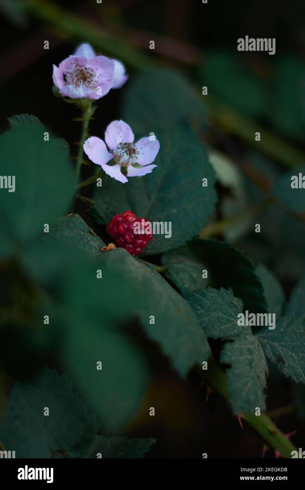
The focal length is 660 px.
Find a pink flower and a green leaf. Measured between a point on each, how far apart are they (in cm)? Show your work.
Pink flower: pixel (123, 152), depth ≈ 24.8 cm
Green leaf: pixel (103, 341), depth ≈ 18.3 cm
Offset across the image ≈ 6.2 cm
Depth offset = 24.8 − 18.3 = 6.5 cm
Total distance = √(offset across the image² + depth offset²) = √(6.2² + 6.5²) = 9.0 cm
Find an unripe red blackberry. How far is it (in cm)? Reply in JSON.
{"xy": [128, 232], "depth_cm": 24.4}
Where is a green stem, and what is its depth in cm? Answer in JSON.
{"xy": [251, 419], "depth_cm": 24.3}
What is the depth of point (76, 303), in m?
0.189
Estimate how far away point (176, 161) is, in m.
0.279
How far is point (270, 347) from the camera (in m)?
0.245
